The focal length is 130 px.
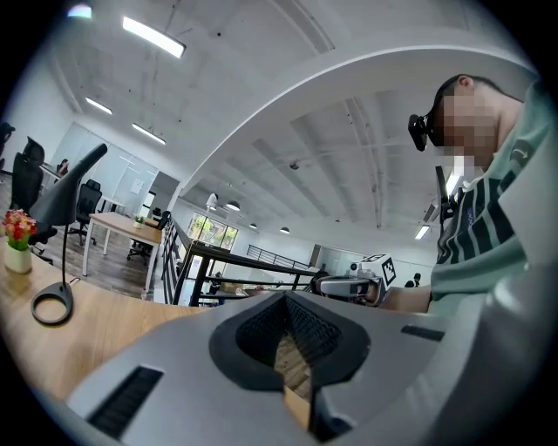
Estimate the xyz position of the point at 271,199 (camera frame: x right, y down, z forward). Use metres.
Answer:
(-0.454, -1.216, 6.143)

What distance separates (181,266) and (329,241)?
20.579 ft

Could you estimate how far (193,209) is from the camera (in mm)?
6539

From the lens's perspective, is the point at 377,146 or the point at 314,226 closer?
the point at 377,146

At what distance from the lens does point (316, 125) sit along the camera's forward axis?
2.15 metres

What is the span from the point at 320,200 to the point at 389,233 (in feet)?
10.65

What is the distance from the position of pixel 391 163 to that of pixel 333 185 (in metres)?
1.73

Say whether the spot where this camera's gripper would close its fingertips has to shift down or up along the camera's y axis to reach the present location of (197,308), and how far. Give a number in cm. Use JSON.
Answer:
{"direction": "down", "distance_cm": 38.7}

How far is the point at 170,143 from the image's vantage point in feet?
12.24

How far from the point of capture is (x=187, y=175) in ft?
13.43

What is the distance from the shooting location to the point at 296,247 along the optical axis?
7.13 m

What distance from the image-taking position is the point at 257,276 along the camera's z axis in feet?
26.17

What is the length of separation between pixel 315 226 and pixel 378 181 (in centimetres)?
440.1

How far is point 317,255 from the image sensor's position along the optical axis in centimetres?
667.0

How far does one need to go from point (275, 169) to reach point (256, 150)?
0.96 metres

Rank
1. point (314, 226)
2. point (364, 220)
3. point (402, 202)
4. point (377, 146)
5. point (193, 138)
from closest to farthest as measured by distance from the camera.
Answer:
point (377, 146) → point (402, 202) → point (193, 138) → point (364, 220) → point (314, 226)

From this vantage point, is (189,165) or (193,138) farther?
(189,165)

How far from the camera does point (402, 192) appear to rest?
8.653 feet

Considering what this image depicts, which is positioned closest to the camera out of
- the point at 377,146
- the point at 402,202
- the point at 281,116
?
the point at 281,116

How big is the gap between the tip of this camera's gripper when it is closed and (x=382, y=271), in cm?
24.2

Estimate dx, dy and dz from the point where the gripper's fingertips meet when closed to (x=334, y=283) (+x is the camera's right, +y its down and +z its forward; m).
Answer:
(0.093, 0.058, 0.117)

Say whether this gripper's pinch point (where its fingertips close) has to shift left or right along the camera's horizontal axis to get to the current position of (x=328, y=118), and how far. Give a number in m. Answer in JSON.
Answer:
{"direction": "right", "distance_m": 0.846}

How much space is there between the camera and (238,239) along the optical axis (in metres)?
7.60

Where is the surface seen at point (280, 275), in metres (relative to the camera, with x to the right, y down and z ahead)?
(-0.049, 2.930, 7.222)

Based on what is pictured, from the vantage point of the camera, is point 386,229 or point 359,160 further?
point 386,229

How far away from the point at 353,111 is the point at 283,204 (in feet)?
15.98

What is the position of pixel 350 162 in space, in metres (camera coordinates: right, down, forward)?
(1.656, -1.482, 2.741)
